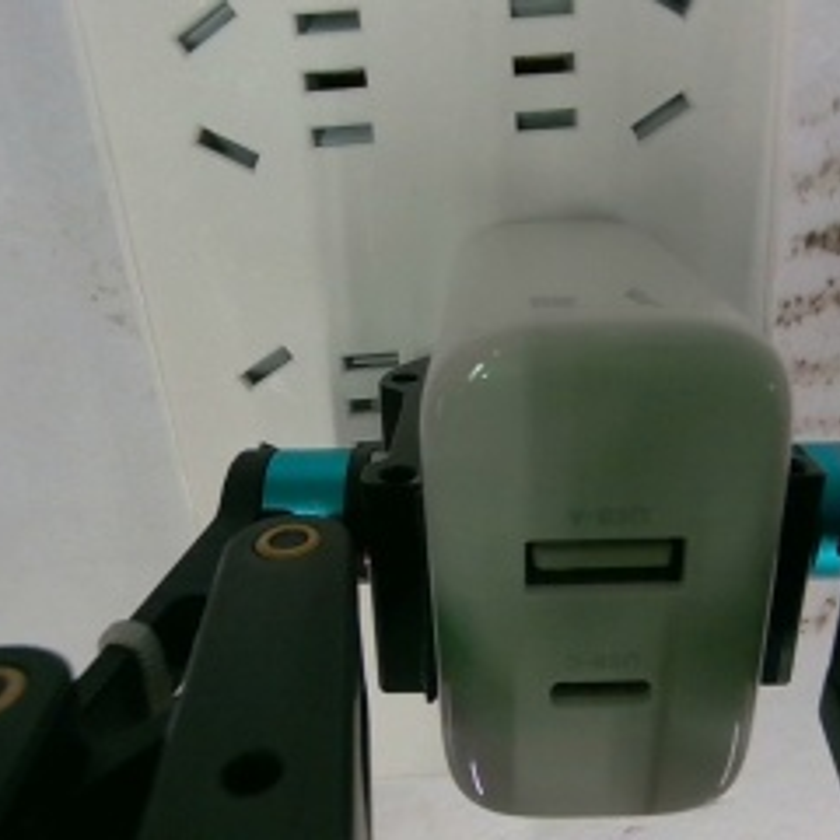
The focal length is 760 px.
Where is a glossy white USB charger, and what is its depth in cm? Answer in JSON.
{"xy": [603, 579], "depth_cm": 6.5}
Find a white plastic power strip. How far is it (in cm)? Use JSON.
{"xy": [446, 194], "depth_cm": 9.6}
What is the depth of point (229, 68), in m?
0.090
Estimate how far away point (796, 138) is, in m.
0.122
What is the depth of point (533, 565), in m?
0.066
